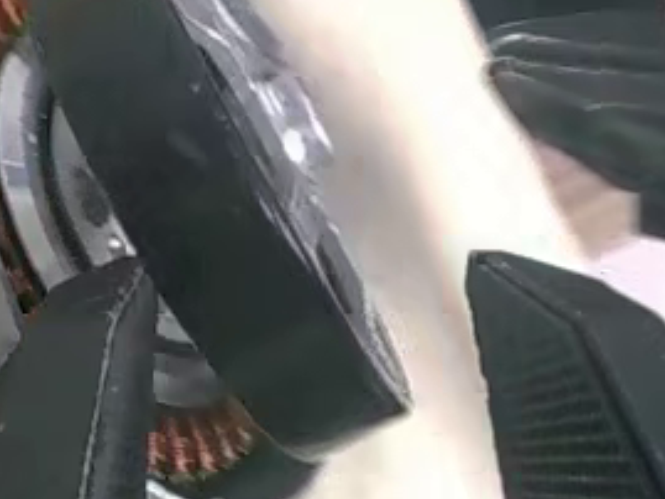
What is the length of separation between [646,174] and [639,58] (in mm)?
24

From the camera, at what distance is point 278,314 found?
0.323 feet

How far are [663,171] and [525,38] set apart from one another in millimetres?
44

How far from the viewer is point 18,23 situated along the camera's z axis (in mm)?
111

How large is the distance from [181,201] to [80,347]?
0.069 ft

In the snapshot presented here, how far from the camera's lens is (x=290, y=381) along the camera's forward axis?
0.102 meters

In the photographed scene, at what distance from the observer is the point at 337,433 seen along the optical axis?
0.349 ft

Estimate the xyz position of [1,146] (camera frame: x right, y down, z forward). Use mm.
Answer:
(-37, -11, 104)

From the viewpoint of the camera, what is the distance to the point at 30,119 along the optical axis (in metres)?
0.110

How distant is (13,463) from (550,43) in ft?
0.503

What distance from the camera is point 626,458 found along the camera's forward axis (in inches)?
2.79

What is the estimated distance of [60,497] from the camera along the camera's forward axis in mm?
64

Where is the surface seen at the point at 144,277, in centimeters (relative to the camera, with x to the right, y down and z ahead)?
(-1.9, 0.3, 9.6)

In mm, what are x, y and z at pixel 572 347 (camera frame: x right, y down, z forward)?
(19, 8, 80)

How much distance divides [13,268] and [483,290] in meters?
0.049

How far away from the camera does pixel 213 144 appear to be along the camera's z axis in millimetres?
94

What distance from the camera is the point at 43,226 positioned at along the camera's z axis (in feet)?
0.351
